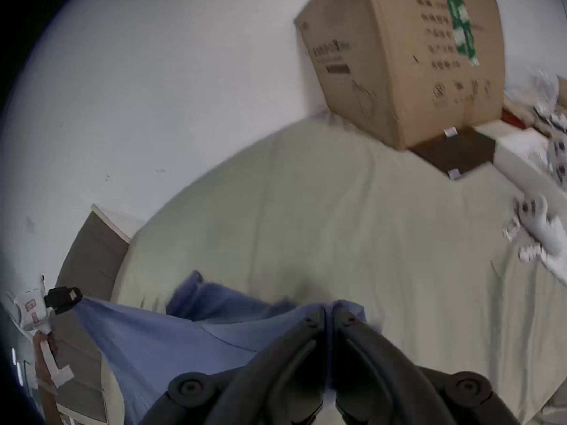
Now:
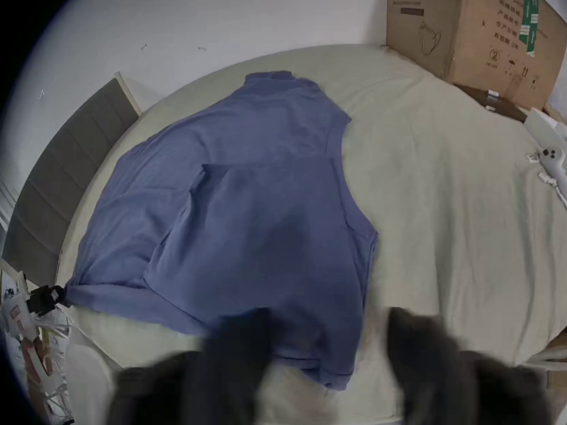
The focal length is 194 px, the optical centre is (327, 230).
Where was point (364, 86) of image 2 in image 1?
[320, 220]
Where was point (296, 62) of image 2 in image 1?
[250, 180]
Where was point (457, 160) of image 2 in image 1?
[423, 309]
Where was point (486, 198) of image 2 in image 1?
[454, 341]
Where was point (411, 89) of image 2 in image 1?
[366, 199]
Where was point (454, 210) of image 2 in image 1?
hidden
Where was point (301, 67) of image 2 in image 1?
[256, 193]
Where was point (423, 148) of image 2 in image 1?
[389, 311]
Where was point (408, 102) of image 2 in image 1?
[367, 233]
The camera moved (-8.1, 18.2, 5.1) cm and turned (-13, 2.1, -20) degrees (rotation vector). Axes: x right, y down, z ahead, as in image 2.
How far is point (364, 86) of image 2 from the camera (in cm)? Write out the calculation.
Match in image 1: (320, 220)
Lens distortion: too large to triangulate
Depth ~ 32.0 cm
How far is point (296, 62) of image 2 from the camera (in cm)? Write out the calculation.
Match in image 1: (250, 180)
Lens distortion: too large to triangulate
Depth ~ 47.4 cm
